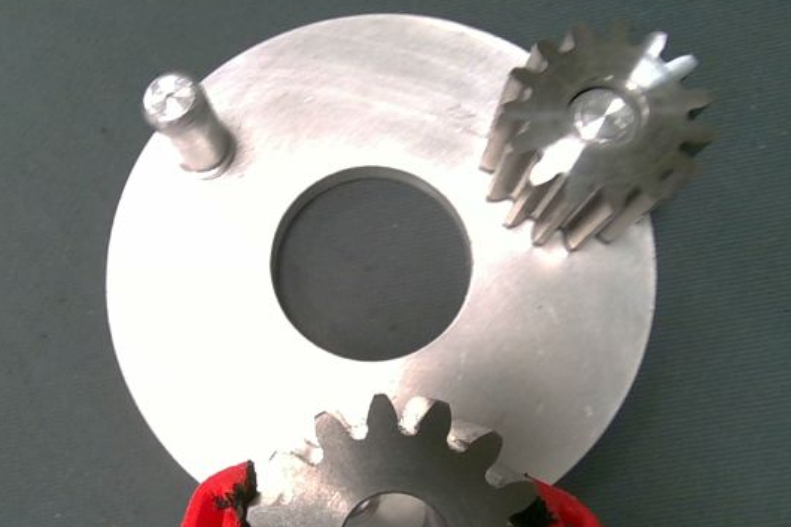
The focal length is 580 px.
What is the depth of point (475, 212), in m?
0.138
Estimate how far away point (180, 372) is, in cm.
13.9
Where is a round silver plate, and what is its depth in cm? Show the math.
Position in the image: (361, 96)
Edges: (111, 246), (653, 248)
Apparent size = √((653 − 111)² + (248 − 246)²) = 542 px
Physical size ≈ 13.0 cm
Depth = focal length × physical size / apparent size = 580 × 13.0 / 542 = 13.9 cm
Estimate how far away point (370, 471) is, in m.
0.078
